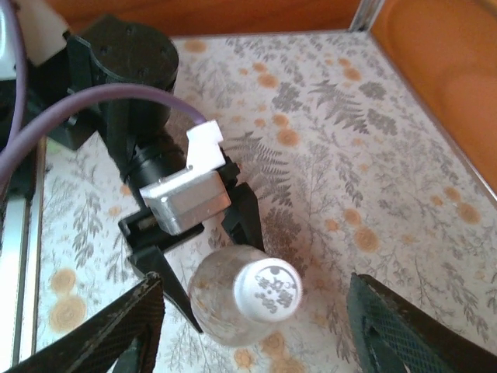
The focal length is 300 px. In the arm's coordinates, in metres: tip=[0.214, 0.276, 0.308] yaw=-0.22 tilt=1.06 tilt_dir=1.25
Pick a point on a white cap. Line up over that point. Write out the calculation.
White cap: pixel (269, 288)
Spot straight below the gripper: (211, 359)
Offset right in the image ≈ 0.014 m
Offset up in the image ≈ 0.012 m
Image right, in the arm's axes = (cos(yaw), sin(yaw)) = (cos(-0.22), sin(-0.22)) = (0.976, -0.218)
Image up, in the arm's axes = (-sin(yaw), cos(yaw)) = (0.218, 0.976)
Move = offset right × image right + offset up × image up = 0.014 × (0.976, -0.218) + 0.012 × (0.218, 0.976) = (0.016, 0.009) m
New position = tip + move = (0.214, 0.276) + (0.016, 0.009) = (0.230, 0.285) m
Distance to move = √(0.016² + 0.009²) = 0.018 m
Lined up before moving (within 0.02 m)? 0.018 < 0.02, so yes
